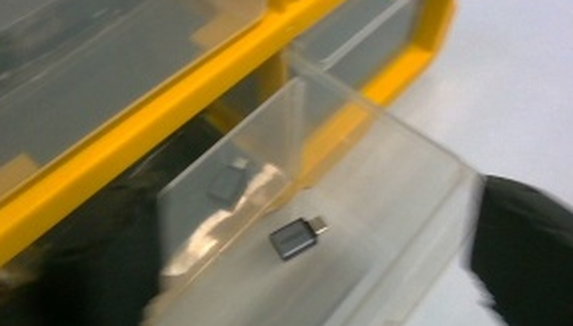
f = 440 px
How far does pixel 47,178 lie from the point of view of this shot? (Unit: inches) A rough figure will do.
I'd say 5 in.
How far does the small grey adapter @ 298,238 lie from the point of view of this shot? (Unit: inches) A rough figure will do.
I'd say 8 in.
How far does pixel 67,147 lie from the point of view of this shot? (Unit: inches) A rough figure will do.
I'd say 5 in.
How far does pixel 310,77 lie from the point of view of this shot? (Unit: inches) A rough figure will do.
I'd say 6 in.
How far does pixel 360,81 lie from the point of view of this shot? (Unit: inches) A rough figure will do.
I'd say 10 in.
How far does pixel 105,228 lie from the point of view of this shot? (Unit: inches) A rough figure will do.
I'd say 3 in.
